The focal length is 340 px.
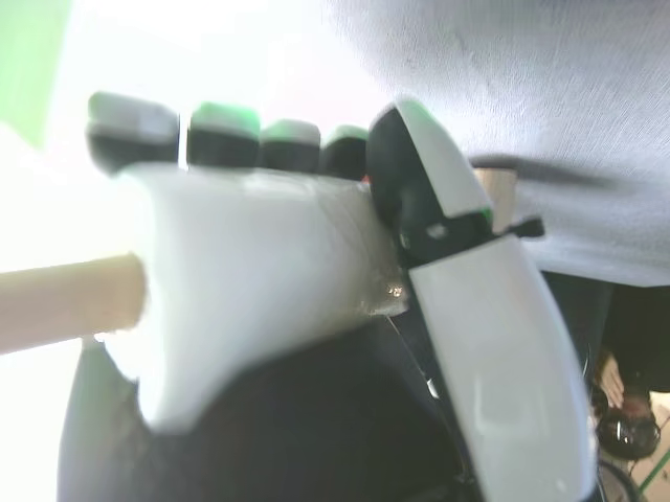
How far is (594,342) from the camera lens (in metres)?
0.851

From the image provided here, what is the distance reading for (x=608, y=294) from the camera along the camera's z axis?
2.833ft

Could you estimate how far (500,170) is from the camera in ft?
0.611

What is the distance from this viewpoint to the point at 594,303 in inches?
33.57

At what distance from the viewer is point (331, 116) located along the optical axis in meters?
0.177

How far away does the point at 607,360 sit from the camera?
0.872m
